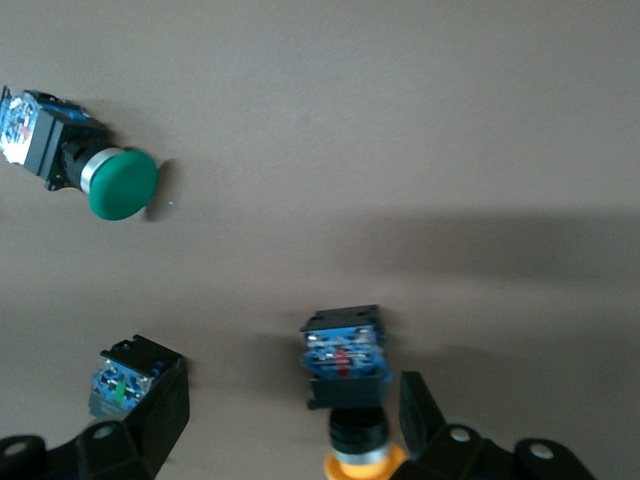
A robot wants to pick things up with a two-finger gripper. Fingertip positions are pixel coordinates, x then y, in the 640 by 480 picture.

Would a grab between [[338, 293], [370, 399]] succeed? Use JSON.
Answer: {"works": true}

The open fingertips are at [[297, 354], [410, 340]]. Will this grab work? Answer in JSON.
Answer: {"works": true}

